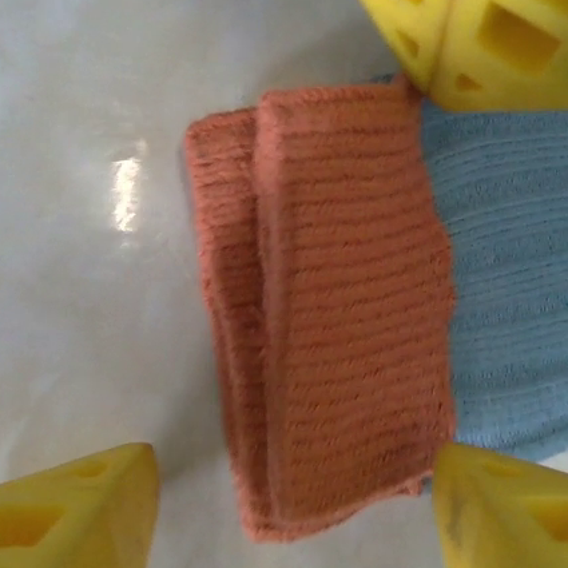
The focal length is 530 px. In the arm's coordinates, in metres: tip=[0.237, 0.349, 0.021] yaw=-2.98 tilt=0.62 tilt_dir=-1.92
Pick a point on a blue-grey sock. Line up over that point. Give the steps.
Blue-grey sock: pixel (533, 293)
Going straight down, the gripper lands at: (296, 470)
Error right in the image ≈ 0.055 m
Error up in the image ≈ 0.033 m
Image right, in the arm's axes = (cos(yaw), sin(yaw)) = (cos(-2.98), sin(-2.98)) = (-0.987, -0.161)
Image up, in the arm's axes = (-sin(yaw), cos(yaw)) = (0.161, -0.987)
Move = error right × image right + error up × image up = 0.055 × (-0.987, -0.161) + 0.033 × (0.161, -0.987) = (-0.049, -0.041) m
Target = tip + move = (0.237, 0.349) + (-0.049, -0.041) = (0.188, 0.308) m
Length of the move = √((-0.049)² + (-0.041)²) = 0.064 m
Already lined up (within 0.02 m)? 0.064 ≥ 0.02, so no
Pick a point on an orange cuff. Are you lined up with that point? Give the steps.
Orange cuff: pixel (333, 306)
Going straight down, the gripper lands at: (296, 470)
Error right in the image ≈ 0.005 m
Error up in the image ≈ 0.030 m
Image right, in the arm's axes = (cos(yaw), sin(yaw)) = (cos(-2.98), sin(-2.98)) = (-0.987, -0.161)
Image up, in the arm's axes = (-sin(yaw), cos(yaw)) = (0.161, -0.987)
Move = error right × image right + error up × image up = 0.005 × (-0.987, -0.161) + 0.030 × (0.161, -0.987) = (0.000, -0.030) m
Target = tip + move = (0.237, 0.349) + (0.000, -0.030) = (0.237, 0.319) m
Length of the move = √(0.000² + (-0.030)²) = 0.030 m
Lined up (within 0.02 m)? 0.030 ≥ 0.02, so no
